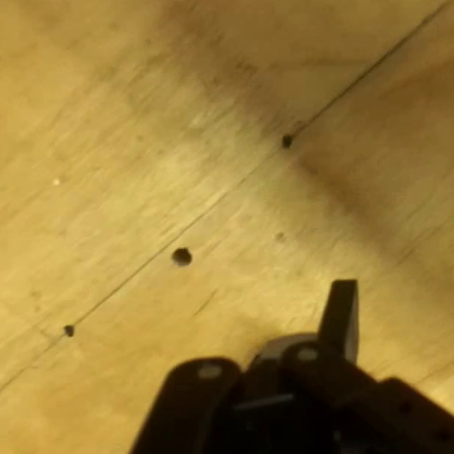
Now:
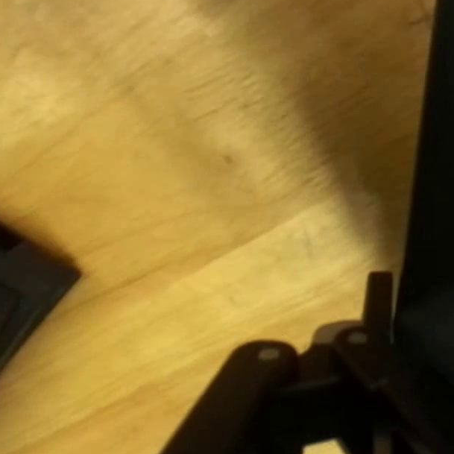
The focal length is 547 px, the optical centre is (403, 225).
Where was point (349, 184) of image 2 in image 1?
out of view
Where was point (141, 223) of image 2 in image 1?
[414, 345]
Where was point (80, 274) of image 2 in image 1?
hidden
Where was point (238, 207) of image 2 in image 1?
out of view
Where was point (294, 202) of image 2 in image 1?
out of view
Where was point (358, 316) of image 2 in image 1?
out of view
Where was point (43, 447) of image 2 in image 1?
out of view
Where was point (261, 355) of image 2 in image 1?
on the gripper
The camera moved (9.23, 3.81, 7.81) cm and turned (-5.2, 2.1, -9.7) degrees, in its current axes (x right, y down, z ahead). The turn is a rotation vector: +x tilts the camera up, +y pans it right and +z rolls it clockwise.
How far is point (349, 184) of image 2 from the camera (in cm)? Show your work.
Match in image 1: out of view, so can't triangulate
Depth by eye ≈ 21.9 cm
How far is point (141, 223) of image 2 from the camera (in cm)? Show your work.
Match in image 1: (414, 345)
Lens distortion: small
With the camera's turn undone = (414, 345) rotated by (5.2, -2.1, 9.7) degrees = (378, 293)
Shift in x = 378 − 141 = 237 px
Pixels from centre = 378 − 403 = -25 px
Depth = (focal length × move right − pixels from centre × move ahead) / shift = (547 × 9.23 − (-25) × 7.81) / 237 = (5048.81 − (-195.25)) / 237 = 5244.06 / 237 = 22.1 cm
